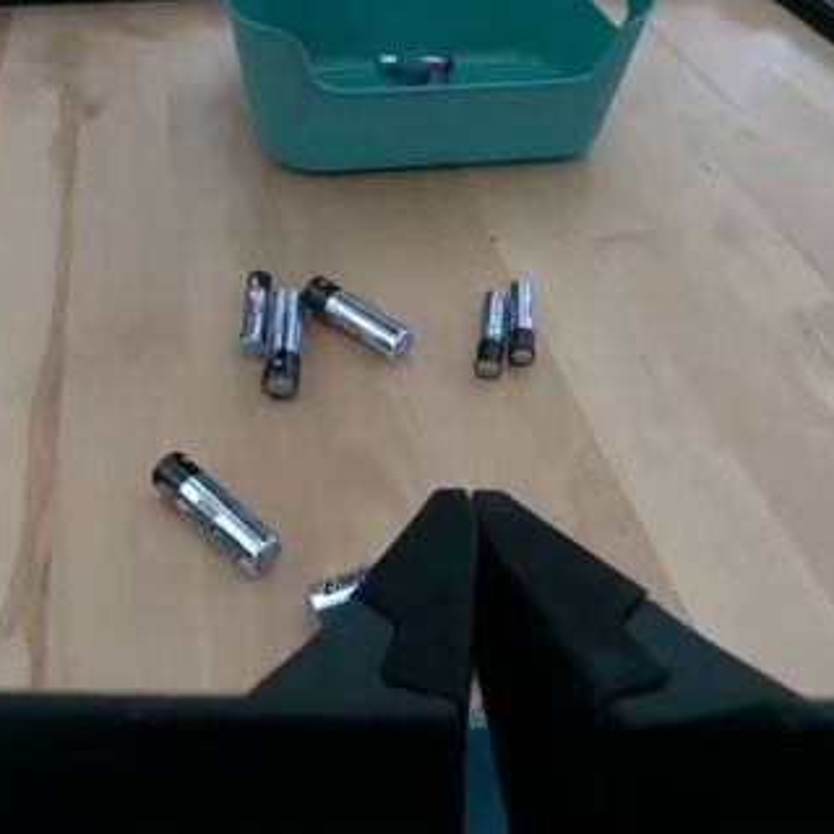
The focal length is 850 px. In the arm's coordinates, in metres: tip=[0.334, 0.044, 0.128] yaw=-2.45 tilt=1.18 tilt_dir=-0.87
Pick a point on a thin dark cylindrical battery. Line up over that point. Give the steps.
Thin dark cylindrical battery: pixel (285, 298)
Spot straight below the gripper: below the image
Error right in the image ~ -0.056 m
Error up in the image ~ 0.199 m
Image right, in the arm's axes = (cos(yaw), sin(yaw)) = (cos(-2.45), sin(-2.45)) = (-0.770, -0.638)
Image up, in the arm's axes = (-sin(yaw), cos(yaw)) = (0.638, -0.770)
Move = error right * image right + error up * image up = -0.056 * (-0.770, -0.638) + 0.199 * (0.638, -0.770) = (0.170, -0.118) m
Goal = tip + move = (0.334, 0.044) + (0.170, -0.118) = (0.504, -0.074) m
Distance to move = sqrt(0.170**2 + (-0.118)**2) = 0.207 m
Lined up to begin with (within 0.02 m)? 0.207 >= 0.02, so no
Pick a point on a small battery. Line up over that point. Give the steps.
Small battery: pixel (191, 491)
Spot straight below the gripper: below the image
Error right in the image ~ -0.076 m
Error up in the image ~ 0.102 m
Image right, in the arm's axes = (cos(yaw), sin(yaw)) = (cos(-2.45), sin(-2.45)) = (-0.770, -0.638)
Image up, in the arm's axes = (-sin(yaw), cos(yaw)) = (0.638, -0.770)
Move = error right * image right + error up * image up = -0.076 * (-0.770, -0.638) + 0.102 * (0.638, -0.770) = (0.124, -0.030) m
Goal = tip + move = (0.334, 0.044) + (0.124, -0.030) = (0.458, 0.014) m
Distance to move = sqrt(0.124**2 + (-0.030)**2) = 0.128 m
Lined up to begin with (within 0.02 m)? 0.128 >= 0.02, so no
